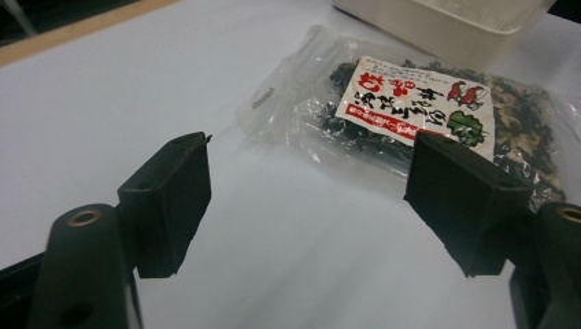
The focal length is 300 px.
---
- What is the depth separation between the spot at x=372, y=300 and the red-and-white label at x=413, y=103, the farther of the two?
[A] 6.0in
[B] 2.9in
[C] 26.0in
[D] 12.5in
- [B]
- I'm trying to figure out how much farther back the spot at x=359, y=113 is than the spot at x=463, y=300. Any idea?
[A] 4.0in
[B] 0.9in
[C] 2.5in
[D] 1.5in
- [C]
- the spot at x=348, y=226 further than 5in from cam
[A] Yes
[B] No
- [A]
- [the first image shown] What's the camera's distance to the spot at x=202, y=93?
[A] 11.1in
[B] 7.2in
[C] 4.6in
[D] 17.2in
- [A]
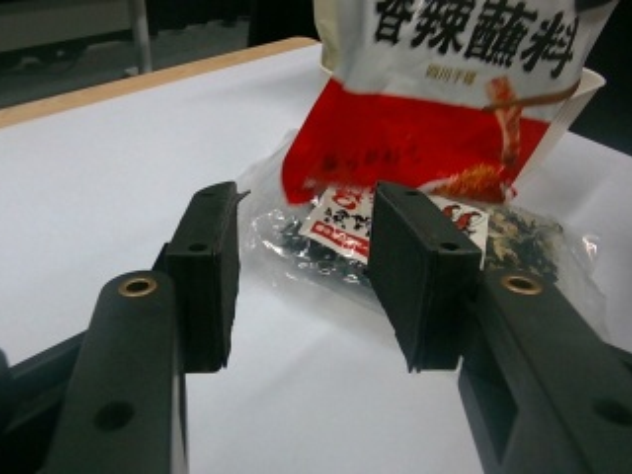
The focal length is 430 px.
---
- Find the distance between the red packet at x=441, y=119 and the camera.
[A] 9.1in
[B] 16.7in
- [A]
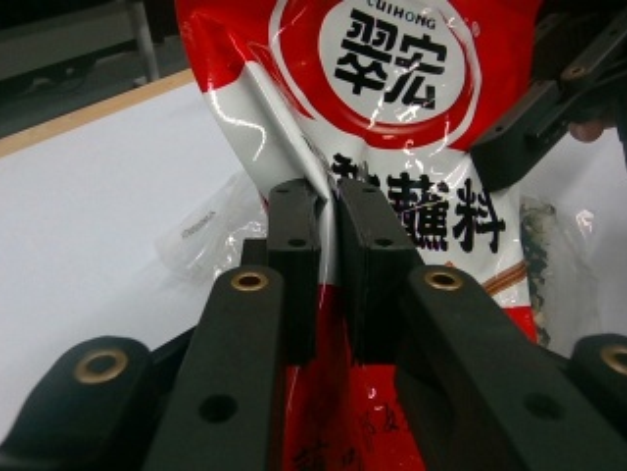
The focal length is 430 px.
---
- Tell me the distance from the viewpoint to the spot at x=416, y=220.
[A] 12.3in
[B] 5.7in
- [B]
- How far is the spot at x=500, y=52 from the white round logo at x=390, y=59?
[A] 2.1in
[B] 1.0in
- [A]
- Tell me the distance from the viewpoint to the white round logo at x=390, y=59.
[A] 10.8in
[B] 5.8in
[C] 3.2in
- [B]
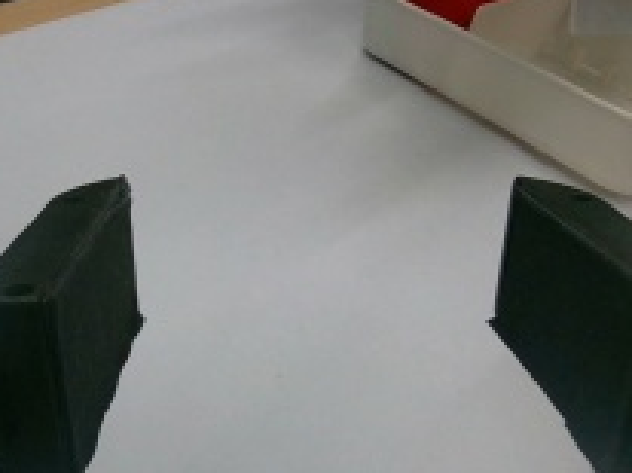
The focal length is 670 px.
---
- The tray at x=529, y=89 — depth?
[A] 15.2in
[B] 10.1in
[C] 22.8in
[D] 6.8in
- [A]
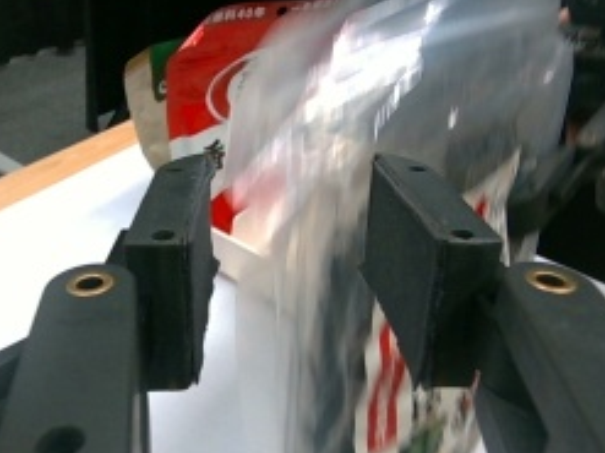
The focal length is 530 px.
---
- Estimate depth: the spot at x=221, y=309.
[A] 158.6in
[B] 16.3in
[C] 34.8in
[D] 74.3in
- [B]
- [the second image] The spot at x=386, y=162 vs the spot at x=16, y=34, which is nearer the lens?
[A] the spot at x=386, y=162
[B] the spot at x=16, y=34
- [A]
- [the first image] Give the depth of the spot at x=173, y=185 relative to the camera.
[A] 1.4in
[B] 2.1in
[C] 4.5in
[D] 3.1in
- [D]
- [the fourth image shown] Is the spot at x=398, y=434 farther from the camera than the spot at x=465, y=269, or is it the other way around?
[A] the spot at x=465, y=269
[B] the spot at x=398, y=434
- [A]
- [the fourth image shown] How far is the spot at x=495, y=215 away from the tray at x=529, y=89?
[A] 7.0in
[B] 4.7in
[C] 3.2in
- [C]
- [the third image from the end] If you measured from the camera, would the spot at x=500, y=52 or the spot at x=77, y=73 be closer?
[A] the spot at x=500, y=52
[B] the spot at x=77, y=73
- [A]
